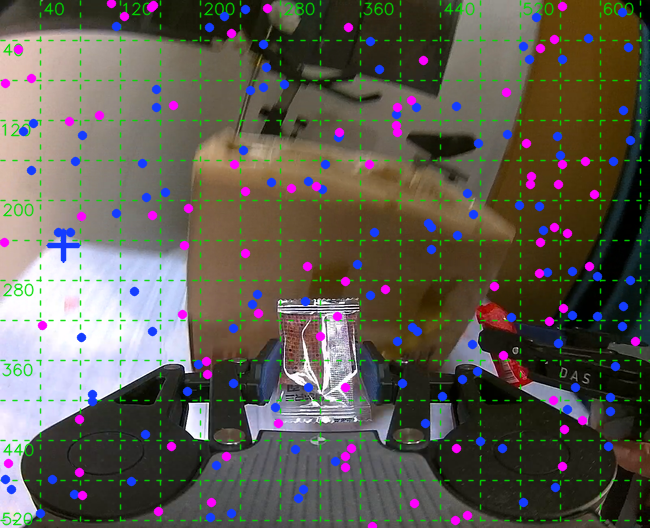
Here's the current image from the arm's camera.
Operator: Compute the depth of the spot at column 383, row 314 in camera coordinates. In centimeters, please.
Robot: 25.3 centimetres
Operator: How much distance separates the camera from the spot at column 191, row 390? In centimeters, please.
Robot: 8.7 centimetres
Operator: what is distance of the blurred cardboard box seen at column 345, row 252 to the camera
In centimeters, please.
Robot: 21.2 centimetres
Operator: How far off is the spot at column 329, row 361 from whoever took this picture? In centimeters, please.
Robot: 14.1 centimetres
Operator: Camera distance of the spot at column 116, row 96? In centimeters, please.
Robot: 69.5 centimetres
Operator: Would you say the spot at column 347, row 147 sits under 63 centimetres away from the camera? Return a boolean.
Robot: False
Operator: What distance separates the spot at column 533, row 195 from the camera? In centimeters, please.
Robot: 55.5 centimetres
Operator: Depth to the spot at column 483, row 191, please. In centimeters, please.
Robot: 106.9 centimetres
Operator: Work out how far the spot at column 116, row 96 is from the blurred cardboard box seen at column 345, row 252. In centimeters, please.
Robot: 102.3 centimetres
